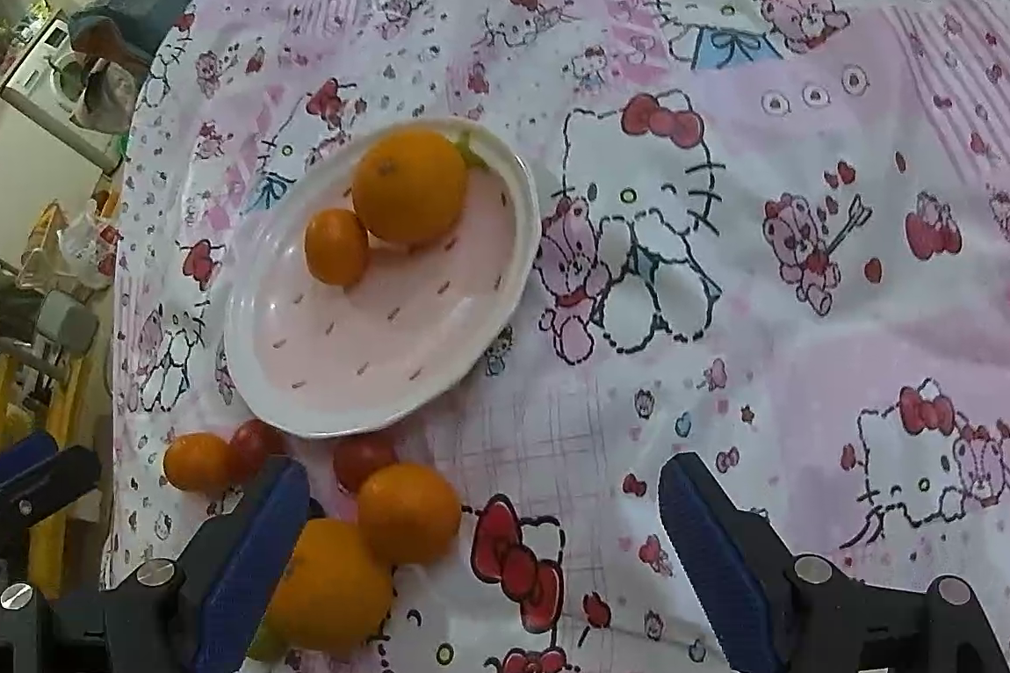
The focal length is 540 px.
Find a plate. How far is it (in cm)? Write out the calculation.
Position in the image: (321, 358)
Edge pixels: (248, 406), (512, 150)
Span in pixels = sqrt((512 - 248)^2 + (406 - 150)^2) = 368 px
True span ≈ 19.4 cm
Distance from the camera = focal length * true span / span in pixels = 540 * 19.4 / 368 = 28.5 cm
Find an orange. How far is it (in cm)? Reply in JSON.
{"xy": [409, 180], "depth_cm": 26.3}
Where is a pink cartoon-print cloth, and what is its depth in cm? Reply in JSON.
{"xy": [844, 81], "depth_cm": 20.1}
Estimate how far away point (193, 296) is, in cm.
35.0
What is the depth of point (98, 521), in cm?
117.8
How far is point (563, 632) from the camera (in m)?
0.175
